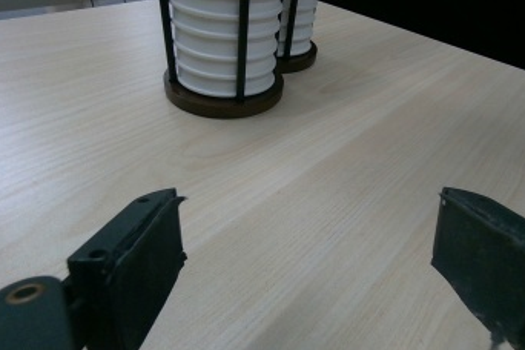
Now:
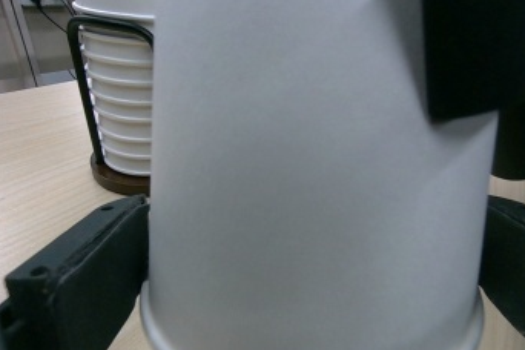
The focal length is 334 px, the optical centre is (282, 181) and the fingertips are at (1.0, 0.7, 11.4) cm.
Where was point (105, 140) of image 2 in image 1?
[180, 57]
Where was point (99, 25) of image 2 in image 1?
out of view
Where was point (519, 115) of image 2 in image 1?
out of view
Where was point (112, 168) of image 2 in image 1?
[186, 87]
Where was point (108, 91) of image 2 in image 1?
[189, 2]
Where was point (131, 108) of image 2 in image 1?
[211, 22]
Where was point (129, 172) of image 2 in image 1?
[205, 93]
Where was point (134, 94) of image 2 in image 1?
[216, 6]
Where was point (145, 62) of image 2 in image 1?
out of view
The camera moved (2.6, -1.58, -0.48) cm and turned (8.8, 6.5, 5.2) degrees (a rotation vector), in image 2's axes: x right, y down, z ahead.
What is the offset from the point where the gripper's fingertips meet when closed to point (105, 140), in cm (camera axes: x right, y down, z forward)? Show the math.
Same point in image 1: (180, 57)
Lens distortion: small
Corrected for the turn = (180, 57) rotated by (-8.8, -6.5, -5.2) degrees = (134, 120)
Disparity in x = 134 - 105 = 29 px
Pixels from centre = 134 - 282 = -148 px
Depth = (focal length × move right - pixels from centre × move ahead) / disparity = (334 × 2.6 - (-148) × (-0.48)) / 29 = (868.4 - 71.04) / 29 = 797.36 / 29 = 27.5 cm
Right of the camera = (x - centre x) × depth / focal length = (105 - 282) × 27.5 / 334 = -14.6 cm
Down from the camera = (y - centre y) × depth / focal length = (140 - 181) × 27.5 / 334 = -3.4 cm
Offset = (right, down, depth) - fingertips = (-14.6, -3.4, 27.5) - (1.0, 0.7, 11.4) = (-15.6, -4.1, 16.1) cm
Would closing now pinch that exact spot? no
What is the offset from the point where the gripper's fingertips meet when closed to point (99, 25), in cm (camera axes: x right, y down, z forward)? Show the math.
Same point in image 1: out of view, so can't triangulate
Depth by eye ≈ 21.6 cm
Right of the camera ≈ -12.0 cm
Down from the camera ≈ -10.2 cm
Offset = (right, down, depth) - fingertips = (-12.0, -10.2, 21.6) - (1.0, 0.7, 11.4) = (-13.0, -10.9, 10.2) cm
Would closing now pinch that exact spot? no
